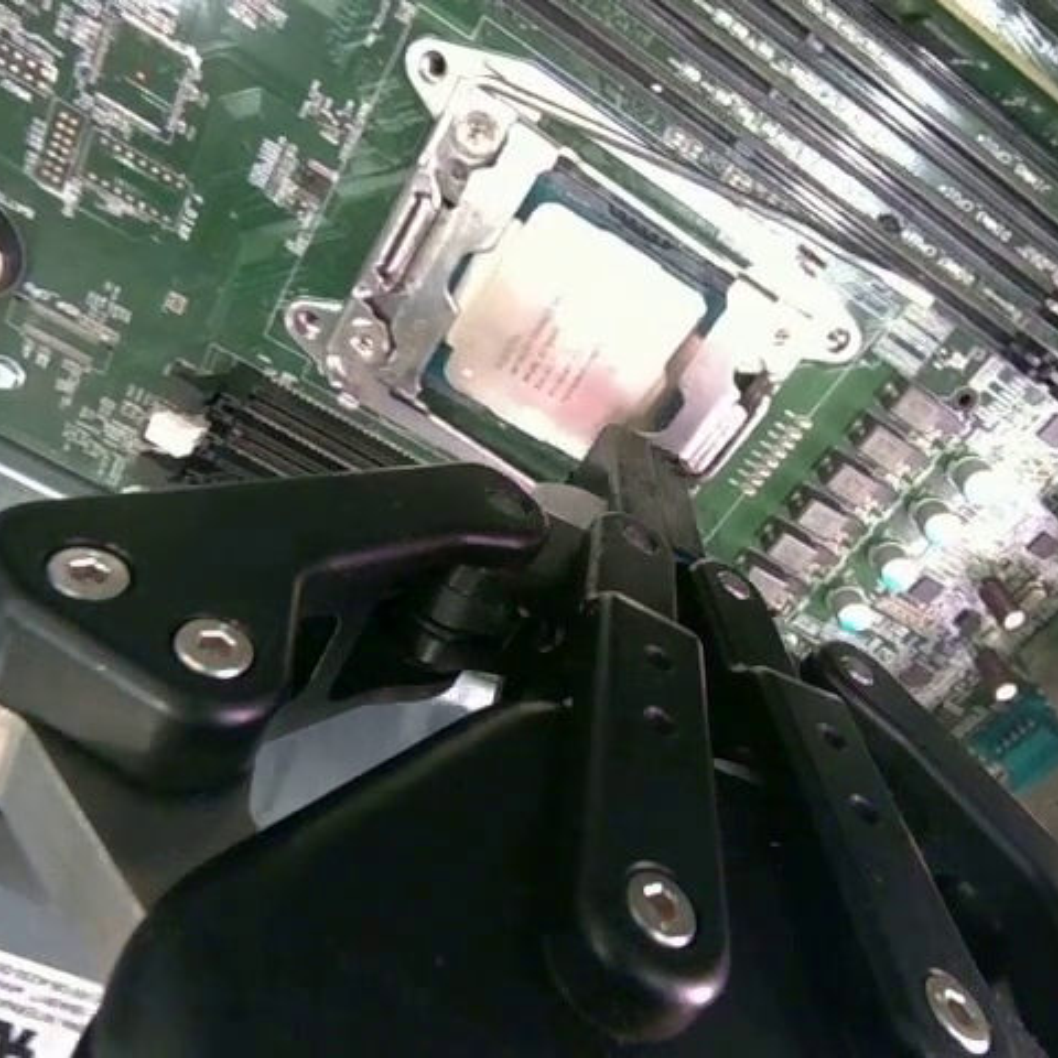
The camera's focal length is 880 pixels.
Seen from the camera, the cpu at (569,331) lies at a depth of 17.4 centimetres.
The image puts the motherboard at (113,199) at a depth of 17.2 centimetres.
Along the camera's viewing axis, the socket at (446,186) is 16.5 centimetres out.
